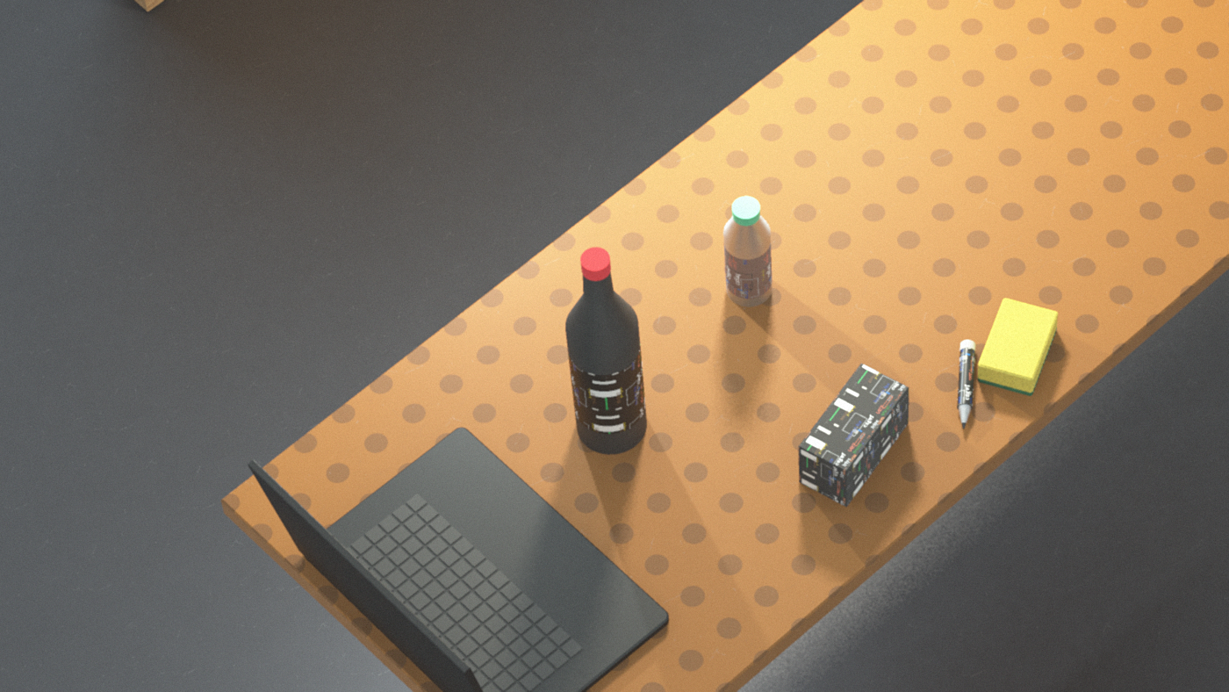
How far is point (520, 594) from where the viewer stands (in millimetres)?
3717

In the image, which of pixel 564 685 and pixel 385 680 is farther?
pixel 385 680

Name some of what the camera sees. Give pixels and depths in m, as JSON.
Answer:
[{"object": "sponge", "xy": [1017, 347], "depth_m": 3.836}, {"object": "bottle", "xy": [747, 254], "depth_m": 3.848}]

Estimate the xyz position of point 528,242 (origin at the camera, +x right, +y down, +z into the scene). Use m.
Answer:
(-0.117, -0.141, 4.885)

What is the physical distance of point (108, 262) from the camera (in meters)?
4.906

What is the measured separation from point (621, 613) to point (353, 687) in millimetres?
883

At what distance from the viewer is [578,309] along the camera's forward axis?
366.5 centimetres

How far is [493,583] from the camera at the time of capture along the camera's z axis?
372.5cm

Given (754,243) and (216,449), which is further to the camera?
(216,449)

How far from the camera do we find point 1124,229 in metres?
3.959

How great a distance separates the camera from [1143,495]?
4.598 metres

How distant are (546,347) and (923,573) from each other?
84.1cm

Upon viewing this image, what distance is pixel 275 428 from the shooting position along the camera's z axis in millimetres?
4731

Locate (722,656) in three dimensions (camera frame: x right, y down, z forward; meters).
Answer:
(0.111, 0.319, 3.675)

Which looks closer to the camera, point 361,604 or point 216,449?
point 361,604

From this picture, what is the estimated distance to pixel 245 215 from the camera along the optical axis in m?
4.939

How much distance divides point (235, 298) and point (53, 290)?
0.253 metres

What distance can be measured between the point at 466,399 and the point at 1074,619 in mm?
1007
